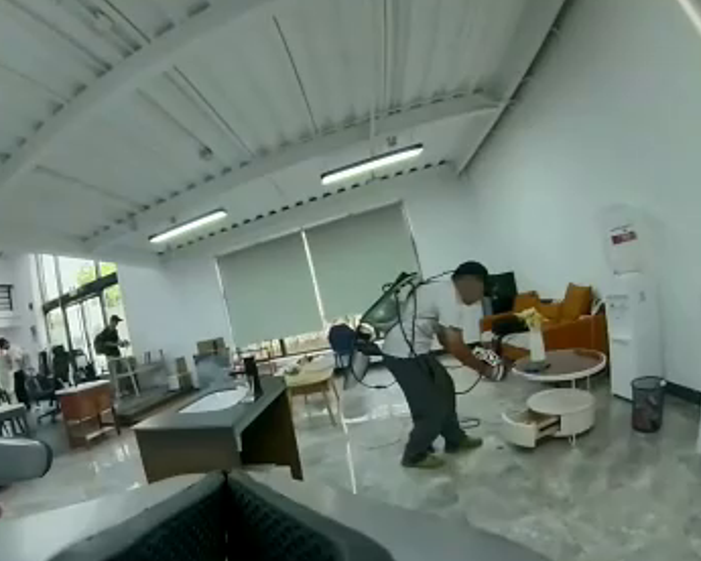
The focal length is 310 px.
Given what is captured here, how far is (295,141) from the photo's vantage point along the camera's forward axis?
3253 mm

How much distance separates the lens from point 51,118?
55.12 inches

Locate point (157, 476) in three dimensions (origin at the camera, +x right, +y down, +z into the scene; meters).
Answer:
(-0.714, 0.787, 0.892)

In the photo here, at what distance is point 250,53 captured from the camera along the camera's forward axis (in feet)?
6.258

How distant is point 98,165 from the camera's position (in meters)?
2.182

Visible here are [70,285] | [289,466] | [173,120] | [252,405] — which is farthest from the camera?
[70,285]

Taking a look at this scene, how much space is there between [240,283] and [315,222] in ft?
4.920

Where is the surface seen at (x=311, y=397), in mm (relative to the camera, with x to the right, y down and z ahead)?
(-434, 1482, 3770)

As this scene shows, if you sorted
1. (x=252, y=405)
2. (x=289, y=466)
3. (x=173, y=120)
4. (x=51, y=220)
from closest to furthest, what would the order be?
(x=252, y=405), (x=289, y=466), (x=173, y=120), (x=51, y=220)

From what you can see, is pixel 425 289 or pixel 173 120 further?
pixel 173 120

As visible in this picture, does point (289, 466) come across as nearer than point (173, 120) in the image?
Yes

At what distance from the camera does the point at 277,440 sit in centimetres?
161.0

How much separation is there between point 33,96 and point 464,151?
487.6 centimetres

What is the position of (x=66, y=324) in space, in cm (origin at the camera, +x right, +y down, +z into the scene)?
(-431.6, 56.3, 334.6)

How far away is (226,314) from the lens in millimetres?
4418

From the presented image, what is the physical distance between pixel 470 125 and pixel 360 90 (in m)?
1.855

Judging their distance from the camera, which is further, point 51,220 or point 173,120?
point 51,220

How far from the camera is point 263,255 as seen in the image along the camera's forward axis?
4.672 m

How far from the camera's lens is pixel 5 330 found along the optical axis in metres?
2.691

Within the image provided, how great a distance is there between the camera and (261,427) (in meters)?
1.613

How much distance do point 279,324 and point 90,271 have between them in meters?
3.161

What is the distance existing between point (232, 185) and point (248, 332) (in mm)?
2271

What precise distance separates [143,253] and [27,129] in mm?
2960
